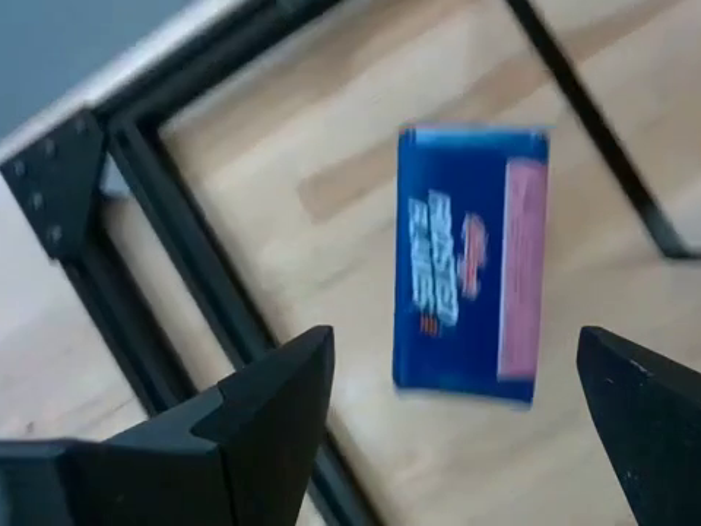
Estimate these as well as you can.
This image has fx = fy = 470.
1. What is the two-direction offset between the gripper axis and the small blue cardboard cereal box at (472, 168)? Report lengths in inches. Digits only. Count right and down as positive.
0.1, -1.5
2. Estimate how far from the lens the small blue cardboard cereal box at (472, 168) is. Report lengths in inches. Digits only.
4.8
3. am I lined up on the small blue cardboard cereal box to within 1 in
no
